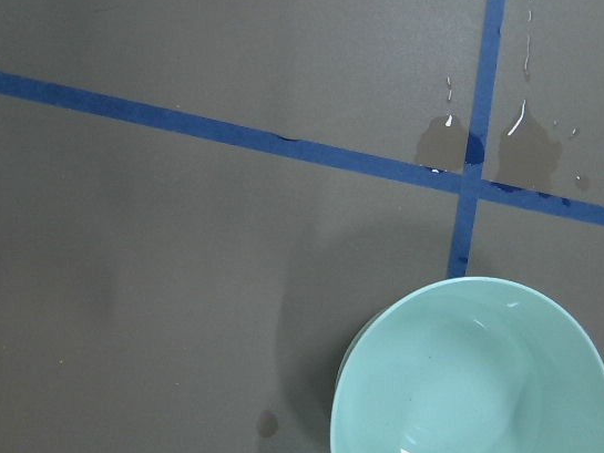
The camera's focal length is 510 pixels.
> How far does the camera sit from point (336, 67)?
About 25 centimeters
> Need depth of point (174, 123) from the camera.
About 24 centimeters
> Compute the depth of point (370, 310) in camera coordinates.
About 25 centimeters
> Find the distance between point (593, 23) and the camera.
About 27 centimeters
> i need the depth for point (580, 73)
About 27 centimeters
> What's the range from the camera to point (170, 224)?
About 24 centimeters
